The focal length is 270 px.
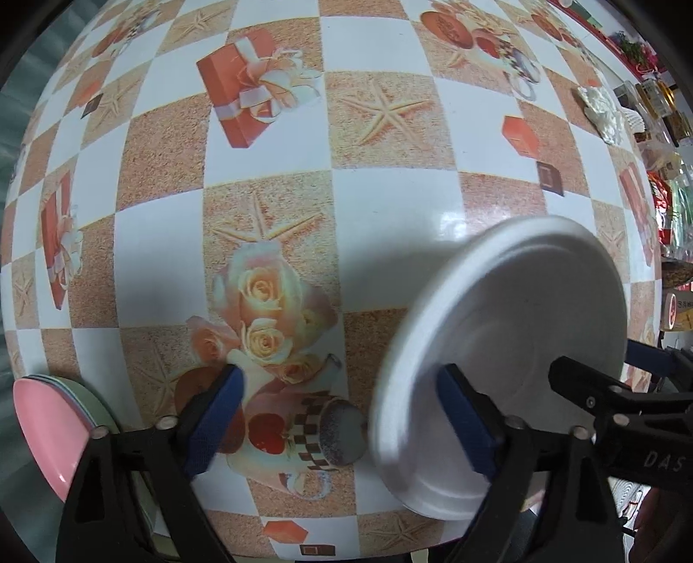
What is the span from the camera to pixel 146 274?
10.8 cm

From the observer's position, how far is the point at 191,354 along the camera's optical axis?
11.2 centimetres

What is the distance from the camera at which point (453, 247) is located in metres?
0.113

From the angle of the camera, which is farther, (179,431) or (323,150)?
(323,150)

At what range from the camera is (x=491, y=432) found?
63 mm

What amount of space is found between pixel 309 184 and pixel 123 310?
0.386 feet

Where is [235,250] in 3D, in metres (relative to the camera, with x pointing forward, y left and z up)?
(0.110, 0.046, 0.020)

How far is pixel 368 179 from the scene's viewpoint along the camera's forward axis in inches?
4.33

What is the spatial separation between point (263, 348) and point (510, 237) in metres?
0.104

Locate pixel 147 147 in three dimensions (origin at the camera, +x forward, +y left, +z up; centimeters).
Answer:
(10.3, 10.8, 8.3)

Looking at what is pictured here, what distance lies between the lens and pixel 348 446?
0.119 meters

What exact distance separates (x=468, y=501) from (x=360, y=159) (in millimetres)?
159

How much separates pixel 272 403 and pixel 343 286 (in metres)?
0.064

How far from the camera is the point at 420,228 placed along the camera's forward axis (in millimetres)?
112

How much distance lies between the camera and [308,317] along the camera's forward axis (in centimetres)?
11.3

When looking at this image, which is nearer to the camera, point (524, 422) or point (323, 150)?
point (524, 422)
